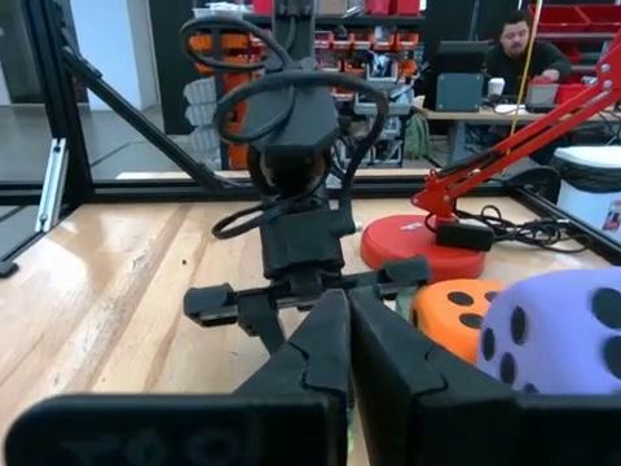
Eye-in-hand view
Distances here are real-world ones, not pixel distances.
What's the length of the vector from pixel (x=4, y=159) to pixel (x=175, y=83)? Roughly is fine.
about 1.5 m
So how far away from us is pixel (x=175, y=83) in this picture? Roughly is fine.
about 3.7 m
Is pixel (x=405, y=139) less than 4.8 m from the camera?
yep
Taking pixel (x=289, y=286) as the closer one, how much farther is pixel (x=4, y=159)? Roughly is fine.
about 2.9 m
